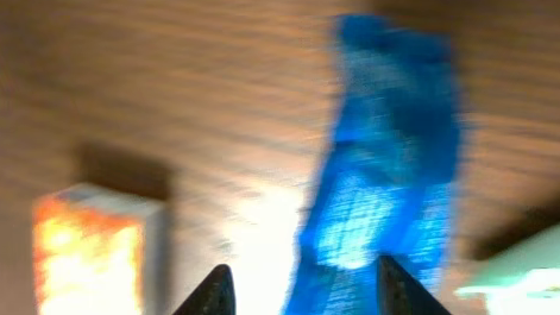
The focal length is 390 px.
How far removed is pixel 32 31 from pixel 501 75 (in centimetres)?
21.8

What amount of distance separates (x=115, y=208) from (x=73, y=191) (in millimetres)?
31

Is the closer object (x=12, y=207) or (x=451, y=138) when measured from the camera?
(x=451, y=138)

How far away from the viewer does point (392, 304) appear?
0.075 meters

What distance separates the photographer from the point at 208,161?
0.186 m

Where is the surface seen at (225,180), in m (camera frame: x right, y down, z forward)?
(-0.026, 0.011, 0.186)

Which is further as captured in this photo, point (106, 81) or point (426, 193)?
point (106, 81)

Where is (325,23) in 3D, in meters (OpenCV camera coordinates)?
(0.019, -0.057, 0.161)

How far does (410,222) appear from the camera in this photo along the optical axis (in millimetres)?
130

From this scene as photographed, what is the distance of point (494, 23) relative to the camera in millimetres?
146

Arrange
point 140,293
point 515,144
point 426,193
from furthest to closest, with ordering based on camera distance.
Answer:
point 140,293 > point 515,144 > point 426,193

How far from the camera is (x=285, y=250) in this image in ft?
0.608

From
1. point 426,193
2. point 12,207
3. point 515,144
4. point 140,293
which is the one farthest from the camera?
point 12,207

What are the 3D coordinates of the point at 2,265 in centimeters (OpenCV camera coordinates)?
(-16.2, 6.3, 23.1)

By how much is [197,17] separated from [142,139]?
0.065m

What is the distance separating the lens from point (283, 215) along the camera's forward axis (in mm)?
183

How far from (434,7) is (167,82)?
0.122 m

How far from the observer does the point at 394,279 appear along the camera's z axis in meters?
0.078

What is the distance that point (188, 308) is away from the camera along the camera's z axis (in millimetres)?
72

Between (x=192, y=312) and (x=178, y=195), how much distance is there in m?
0.127

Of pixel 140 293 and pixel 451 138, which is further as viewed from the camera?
pixel 140 293

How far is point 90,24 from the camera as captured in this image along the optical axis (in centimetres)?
18.7

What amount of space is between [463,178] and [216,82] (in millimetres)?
116
